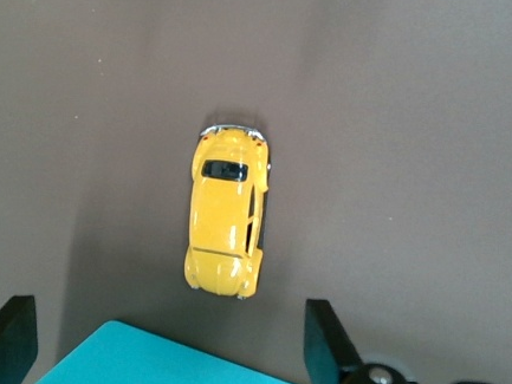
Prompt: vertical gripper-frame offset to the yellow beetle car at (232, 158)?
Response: Up: 3.8cm

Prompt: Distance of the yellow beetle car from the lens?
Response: Around 26.3cm

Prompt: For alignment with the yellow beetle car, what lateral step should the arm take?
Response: Right: 2.7cm

